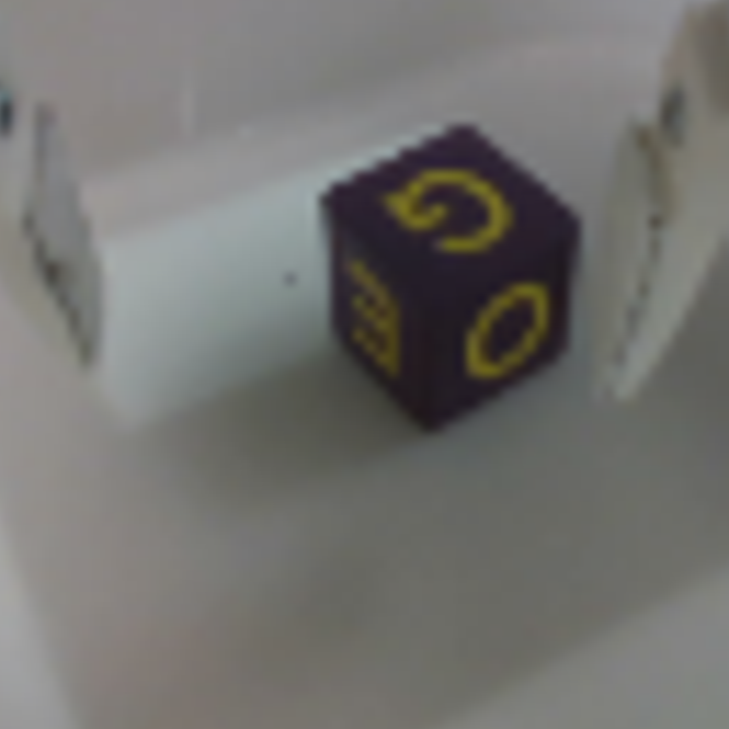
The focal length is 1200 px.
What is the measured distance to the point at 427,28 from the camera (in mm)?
289

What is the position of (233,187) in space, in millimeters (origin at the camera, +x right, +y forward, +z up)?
(-30, 270, 40)

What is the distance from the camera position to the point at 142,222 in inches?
10.35

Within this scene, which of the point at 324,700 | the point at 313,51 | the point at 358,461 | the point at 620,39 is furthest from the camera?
the point at 620,39

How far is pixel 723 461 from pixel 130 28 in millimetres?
151

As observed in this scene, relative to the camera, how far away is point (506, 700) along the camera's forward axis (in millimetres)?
193

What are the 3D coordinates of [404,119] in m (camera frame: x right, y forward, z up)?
(0.010, 0.285, 0.059)

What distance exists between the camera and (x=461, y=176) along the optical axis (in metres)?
0.217

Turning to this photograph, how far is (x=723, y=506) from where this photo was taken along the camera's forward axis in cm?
21.4

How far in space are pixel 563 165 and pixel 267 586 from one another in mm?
124

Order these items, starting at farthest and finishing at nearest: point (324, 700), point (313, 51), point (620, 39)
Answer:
point (620, 39) > point (313, 51) > point (324, 700)

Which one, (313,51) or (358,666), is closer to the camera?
(358,666)

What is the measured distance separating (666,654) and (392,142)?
0.136 meters

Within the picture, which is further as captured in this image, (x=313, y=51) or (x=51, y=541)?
(x=313, y=51)

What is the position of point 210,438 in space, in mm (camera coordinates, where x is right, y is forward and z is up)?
(-29, 226, -14)

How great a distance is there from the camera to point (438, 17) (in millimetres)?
289

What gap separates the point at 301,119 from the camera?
0.285 m

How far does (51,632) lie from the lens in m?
0.202

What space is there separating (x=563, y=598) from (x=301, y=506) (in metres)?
0.049

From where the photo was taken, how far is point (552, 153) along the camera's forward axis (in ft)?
0.904

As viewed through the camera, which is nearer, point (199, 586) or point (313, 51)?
point (199, 586)

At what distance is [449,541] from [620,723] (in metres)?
0.041

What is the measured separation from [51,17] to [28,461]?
0.093 metres
